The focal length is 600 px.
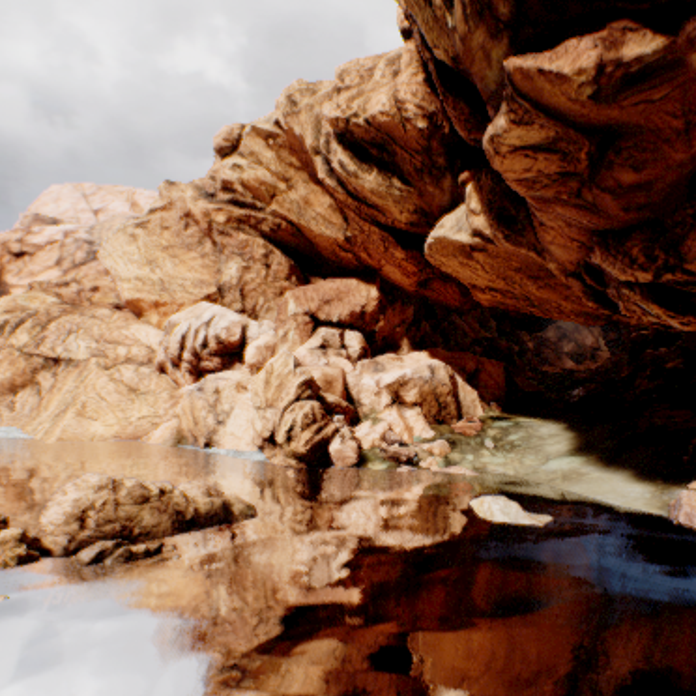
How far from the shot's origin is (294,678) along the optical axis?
13318 millimetres

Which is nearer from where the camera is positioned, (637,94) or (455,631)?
(455,631)

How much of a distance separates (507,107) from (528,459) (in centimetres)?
2689

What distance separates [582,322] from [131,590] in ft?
121

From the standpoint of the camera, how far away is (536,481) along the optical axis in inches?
1537

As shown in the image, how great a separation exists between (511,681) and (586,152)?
2217 centimetres

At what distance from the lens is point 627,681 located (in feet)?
41.6

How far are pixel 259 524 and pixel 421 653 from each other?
14028 millimetres

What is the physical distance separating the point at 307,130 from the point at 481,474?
32.3m

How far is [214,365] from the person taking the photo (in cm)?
6238

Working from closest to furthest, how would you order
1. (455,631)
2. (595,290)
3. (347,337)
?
(455,631) < (595,290) < (347,337)

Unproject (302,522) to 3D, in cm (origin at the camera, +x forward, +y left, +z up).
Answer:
(2755, 203, -820)

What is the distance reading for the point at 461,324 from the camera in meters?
66.2

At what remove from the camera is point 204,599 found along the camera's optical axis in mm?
18191

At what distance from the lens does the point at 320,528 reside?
1046 inches

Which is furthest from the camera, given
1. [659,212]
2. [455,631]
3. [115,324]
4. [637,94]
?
[115,324]

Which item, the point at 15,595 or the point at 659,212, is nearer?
the point at 15,595

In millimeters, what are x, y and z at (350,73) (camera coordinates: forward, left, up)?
(48973, -525, 21137)

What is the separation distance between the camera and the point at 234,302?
67511mm

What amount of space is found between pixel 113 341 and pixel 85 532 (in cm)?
4856

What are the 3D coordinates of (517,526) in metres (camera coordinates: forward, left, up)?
(26.97, -8.05, -8.48)

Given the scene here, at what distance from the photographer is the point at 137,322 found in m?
72.4

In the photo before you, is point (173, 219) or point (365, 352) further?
point (173, 219)
